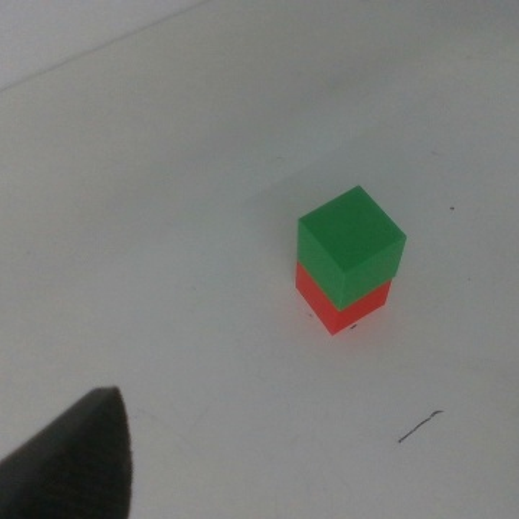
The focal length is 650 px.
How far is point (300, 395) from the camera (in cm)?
45.5
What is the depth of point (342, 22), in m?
0.663
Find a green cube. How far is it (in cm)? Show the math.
Location: (351, 238)
Opposite edges: (320, 208), (381, 285)
Apparent span = sqrt((381 - 320)**2 + (285 - 208)**2) = 98 px
Real span ~ 6.7 cm
Depth = focal length * real span / apparent span = 650 * 6.7 / 98 = 44.4 cm
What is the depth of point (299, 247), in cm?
43.6
